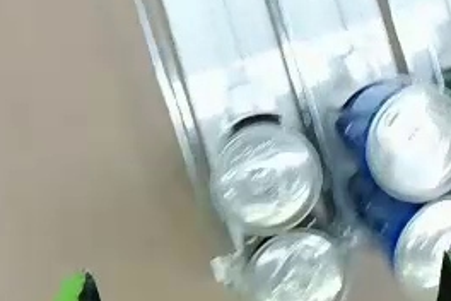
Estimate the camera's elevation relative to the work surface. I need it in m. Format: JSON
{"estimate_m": 0.417}

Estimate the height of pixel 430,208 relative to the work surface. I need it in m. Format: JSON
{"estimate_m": 0.142}

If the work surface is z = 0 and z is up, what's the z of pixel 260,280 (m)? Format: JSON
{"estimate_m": 0.125}

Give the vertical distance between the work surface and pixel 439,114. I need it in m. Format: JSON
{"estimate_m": 0.142}

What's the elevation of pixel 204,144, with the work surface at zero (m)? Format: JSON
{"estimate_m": 0.000}

